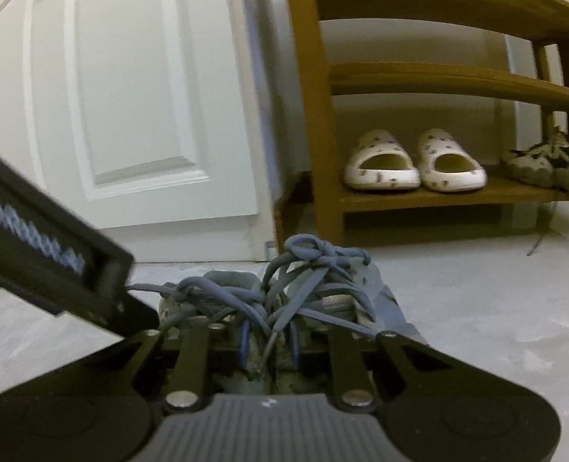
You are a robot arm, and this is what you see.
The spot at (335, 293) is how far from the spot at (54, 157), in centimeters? approximately 60.4 cm
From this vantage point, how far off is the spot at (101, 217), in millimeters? approximately 482 mm
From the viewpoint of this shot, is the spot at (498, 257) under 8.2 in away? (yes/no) no
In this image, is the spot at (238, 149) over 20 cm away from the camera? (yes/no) yes
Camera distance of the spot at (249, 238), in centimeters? approximately 47.3 cm
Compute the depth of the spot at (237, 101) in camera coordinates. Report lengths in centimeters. approximately 38.6 cm
